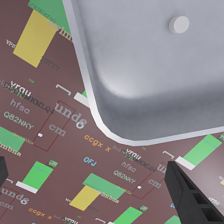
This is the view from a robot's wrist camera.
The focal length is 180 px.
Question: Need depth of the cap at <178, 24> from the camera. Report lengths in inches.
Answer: about 9.0 inches

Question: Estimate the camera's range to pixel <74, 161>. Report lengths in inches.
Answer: about 13.0 inches

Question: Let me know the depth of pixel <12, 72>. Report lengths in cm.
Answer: about 25.7 centimetres

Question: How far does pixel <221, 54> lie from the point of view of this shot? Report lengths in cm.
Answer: about 26.6 centimetres

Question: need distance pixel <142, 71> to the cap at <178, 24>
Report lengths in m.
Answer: about 0.072 metres

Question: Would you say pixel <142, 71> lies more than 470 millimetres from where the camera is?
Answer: no

